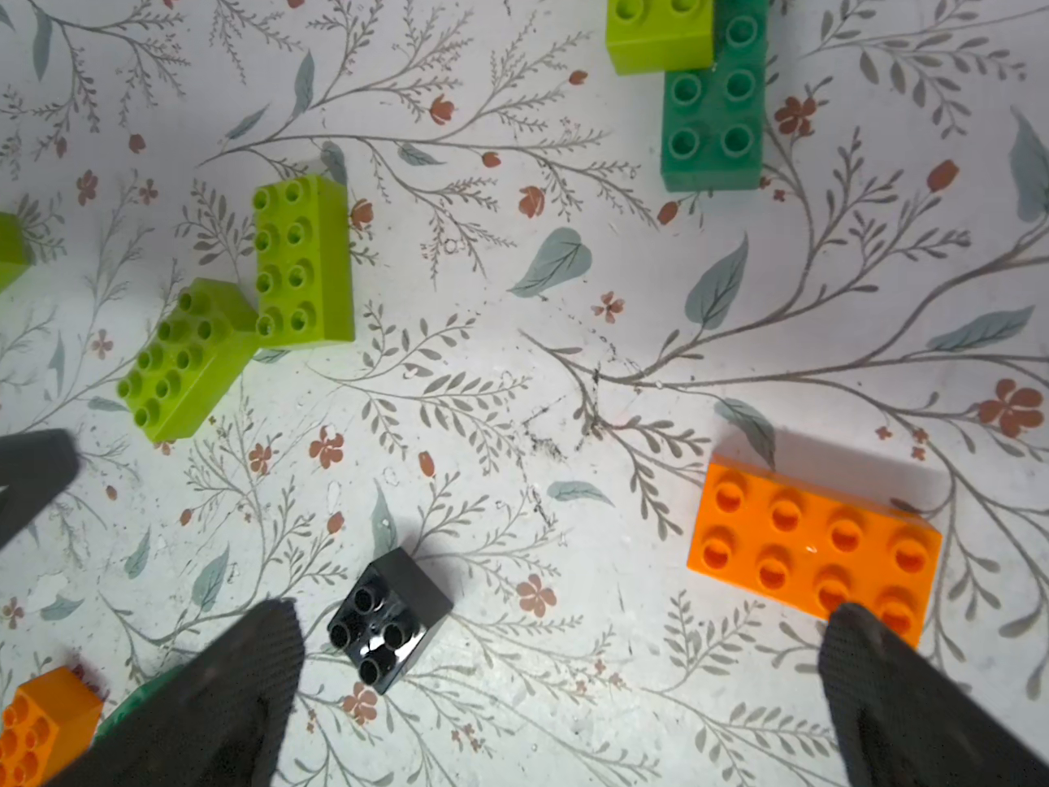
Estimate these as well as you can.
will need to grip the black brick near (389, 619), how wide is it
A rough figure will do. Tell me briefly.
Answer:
Looks like 3 cm.
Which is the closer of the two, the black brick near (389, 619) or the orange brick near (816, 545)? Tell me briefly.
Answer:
The orange brick, it seems.
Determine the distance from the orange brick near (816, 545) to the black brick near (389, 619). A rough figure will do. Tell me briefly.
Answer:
Around 15 cm, point to point.
